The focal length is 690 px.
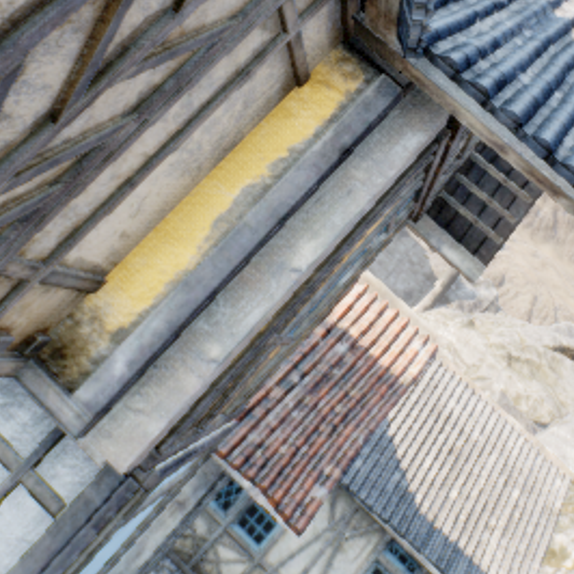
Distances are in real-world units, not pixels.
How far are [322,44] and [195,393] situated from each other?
2311mm

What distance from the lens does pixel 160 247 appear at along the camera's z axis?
4.58 metres

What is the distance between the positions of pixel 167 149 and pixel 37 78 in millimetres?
1229

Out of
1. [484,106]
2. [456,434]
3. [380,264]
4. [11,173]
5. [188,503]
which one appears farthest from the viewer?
[380,264]

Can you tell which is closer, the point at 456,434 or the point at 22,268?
the point at 22,268

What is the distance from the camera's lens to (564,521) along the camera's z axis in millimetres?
32762

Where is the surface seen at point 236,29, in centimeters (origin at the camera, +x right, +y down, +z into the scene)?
(-25, -123, 320)

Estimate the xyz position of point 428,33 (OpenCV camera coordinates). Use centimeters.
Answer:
(88, -160, 408)

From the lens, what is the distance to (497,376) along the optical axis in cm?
4360

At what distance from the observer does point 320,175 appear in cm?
447

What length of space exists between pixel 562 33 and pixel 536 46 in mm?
634

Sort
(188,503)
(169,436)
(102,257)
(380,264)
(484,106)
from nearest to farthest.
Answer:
1. (484,106)
2. (102,257)
3. (169,436)
4. (188,503)
5. (380,264)

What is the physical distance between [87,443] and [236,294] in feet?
3.88

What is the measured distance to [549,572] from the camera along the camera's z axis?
85.4 feet

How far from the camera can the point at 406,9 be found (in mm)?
3649

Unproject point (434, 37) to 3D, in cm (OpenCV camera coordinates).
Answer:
(93, -159, 414)

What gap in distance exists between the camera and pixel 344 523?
46.3 feet

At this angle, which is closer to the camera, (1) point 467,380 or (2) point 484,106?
(2) point 484,106

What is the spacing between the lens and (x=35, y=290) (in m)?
3.96

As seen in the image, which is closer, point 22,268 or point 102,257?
point 22,268

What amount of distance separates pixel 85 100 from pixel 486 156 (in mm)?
6124

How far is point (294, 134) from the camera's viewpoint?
454 centimetres

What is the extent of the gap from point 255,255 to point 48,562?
2249 millimetres
